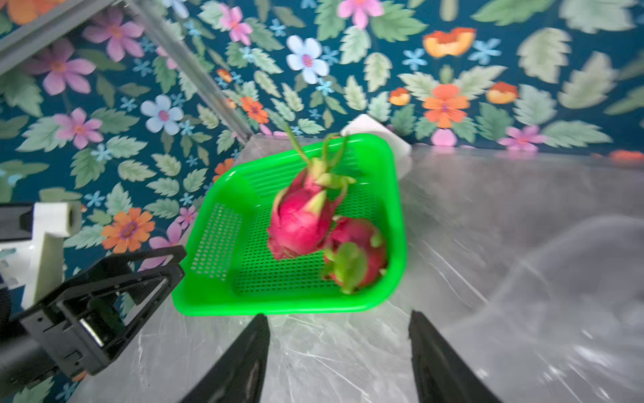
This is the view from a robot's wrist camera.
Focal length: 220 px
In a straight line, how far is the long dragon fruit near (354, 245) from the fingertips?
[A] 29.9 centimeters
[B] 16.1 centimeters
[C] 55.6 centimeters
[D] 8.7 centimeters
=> [B]
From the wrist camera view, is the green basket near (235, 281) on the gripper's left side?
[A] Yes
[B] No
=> [A]
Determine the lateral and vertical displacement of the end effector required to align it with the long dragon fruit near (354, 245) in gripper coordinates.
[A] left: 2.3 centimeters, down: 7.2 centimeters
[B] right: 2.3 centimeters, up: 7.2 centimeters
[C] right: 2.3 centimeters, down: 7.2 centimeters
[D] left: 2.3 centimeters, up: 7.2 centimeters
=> [C]
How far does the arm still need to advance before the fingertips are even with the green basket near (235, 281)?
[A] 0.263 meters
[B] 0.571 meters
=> [A]
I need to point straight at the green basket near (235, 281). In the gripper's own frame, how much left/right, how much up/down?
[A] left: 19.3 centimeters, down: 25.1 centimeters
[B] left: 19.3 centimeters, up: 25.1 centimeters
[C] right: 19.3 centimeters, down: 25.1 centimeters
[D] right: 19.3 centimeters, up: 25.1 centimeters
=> [A]
